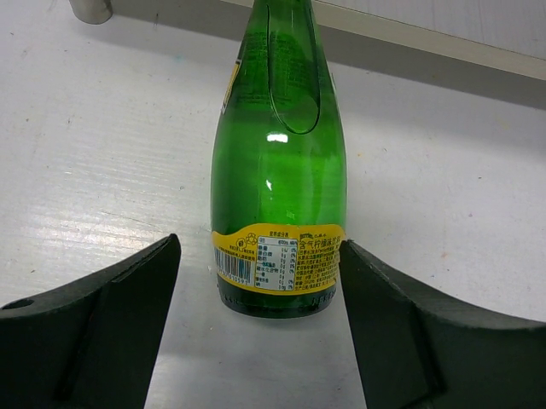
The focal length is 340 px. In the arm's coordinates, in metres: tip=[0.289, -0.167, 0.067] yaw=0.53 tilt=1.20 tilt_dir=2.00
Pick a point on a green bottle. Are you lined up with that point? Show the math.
Green bottle: pixel (279, 187)
Where the gripper would land if lowered straight down: (258, 246)
Error right in the image ~ 0.005 m
Error up in the image ~ 0.022 m
Image right, in the arm's axes = (cos(yaw), sin(yaw)) = (cos(0.53), sin(0.53)) = (0.863, 0.506)
Image up, in the arm's axes = (-sin(yaw), cos(yaw)) = (-0.506, 0.863)
Move = error right * image right + error up * image up = 0.005 * (0.863, 0.506) + 0.022 * (-0.506, 0.863) = (-0.007, 0.022) m
Target = tip + move = (0.289, -0.167) + (-0.007, 0.022) = (0.282, -0.145) m
Length of the move = sqrt((-0.007)**2 + 0.022**2) = 0.023 m
Lined up (within 0.02 m)? 0.023 >= 0.02, so no
